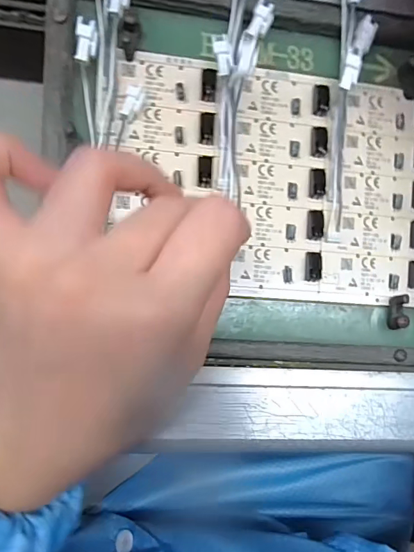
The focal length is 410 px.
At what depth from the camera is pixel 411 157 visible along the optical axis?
256mm

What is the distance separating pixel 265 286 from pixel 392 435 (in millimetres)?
115

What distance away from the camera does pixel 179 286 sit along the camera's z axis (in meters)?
0.128

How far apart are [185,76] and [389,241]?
0.493 ft

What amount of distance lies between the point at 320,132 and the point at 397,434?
18.2cm

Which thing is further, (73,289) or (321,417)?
(321,417)

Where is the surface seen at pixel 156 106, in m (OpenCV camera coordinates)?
(-0.026, -0.091, 0.252)

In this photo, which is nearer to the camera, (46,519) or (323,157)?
(46,519)

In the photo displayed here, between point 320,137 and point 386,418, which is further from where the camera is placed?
point 320,137

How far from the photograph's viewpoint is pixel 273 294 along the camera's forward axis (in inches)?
9.37

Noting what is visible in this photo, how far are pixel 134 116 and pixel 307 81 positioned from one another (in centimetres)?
10.2

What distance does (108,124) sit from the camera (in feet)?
0.802

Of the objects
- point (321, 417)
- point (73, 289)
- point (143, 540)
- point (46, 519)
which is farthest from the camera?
point (143, 540)

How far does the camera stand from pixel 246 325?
0.767 feet

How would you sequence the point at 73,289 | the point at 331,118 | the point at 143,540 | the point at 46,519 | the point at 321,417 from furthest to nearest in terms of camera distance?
the point at 143,540 > the point at 331,118 > the point at 321,417 > the point at 46,519 > the point at 73,289

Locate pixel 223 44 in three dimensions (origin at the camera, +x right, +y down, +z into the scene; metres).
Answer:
(0.011, -0.117, 0.240)

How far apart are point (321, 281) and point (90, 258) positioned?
0.495 feet

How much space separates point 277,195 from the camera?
0.814ft

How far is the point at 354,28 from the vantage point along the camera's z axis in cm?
25.3

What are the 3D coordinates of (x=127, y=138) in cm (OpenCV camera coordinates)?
(-4.2, -7.2, 24.7)

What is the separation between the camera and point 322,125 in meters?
0.254

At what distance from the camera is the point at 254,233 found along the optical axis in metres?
0.243
